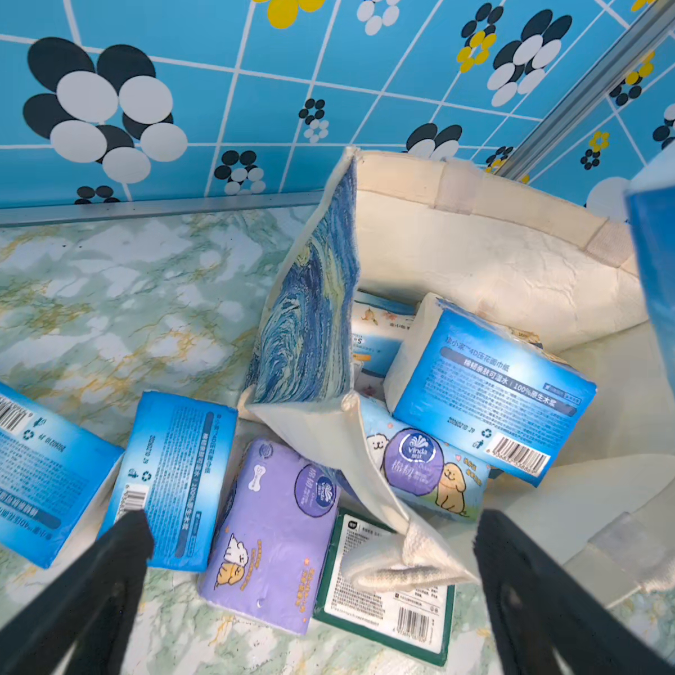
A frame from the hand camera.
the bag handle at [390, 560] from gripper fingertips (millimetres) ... 150
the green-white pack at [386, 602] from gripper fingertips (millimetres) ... 341
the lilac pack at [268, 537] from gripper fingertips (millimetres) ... 288
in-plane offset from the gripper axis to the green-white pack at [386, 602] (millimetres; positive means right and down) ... [76, 300]
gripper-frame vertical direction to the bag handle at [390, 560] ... down
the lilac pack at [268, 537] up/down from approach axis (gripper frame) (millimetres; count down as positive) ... 236
